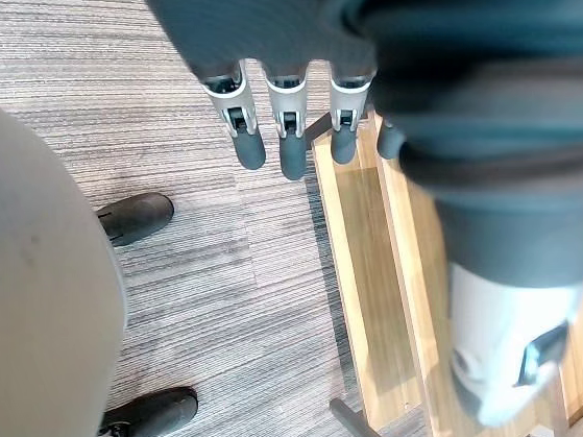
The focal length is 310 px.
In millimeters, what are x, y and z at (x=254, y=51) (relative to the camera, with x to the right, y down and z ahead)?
(-8, -38, 73)

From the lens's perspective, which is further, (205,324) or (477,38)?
(205,324)

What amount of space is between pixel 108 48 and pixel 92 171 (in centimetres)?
19.4

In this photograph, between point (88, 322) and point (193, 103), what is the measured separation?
479 millimetres

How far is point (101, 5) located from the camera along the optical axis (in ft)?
1.65

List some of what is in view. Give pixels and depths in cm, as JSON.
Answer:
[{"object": "floor", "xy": [226, 304], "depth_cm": 56.7}]

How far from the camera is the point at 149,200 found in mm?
496

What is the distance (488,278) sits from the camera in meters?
0.06

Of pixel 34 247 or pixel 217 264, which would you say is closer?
pixel 34 247

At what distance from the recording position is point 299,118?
13.4 cm

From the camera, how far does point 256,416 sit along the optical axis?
582 mm

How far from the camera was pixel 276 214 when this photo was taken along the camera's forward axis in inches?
23.91

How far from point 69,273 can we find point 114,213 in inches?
14.20

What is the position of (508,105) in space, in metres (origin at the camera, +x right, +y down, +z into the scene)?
(0.032, -0.016, 0.044)

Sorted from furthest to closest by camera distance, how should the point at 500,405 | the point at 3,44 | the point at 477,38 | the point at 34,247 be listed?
the point at 3,44, the point at 34,247, the point at 500,405, the point at 477,38

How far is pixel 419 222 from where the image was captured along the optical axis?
0.38 meters

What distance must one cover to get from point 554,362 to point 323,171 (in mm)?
493

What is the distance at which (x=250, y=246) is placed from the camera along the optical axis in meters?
0.59
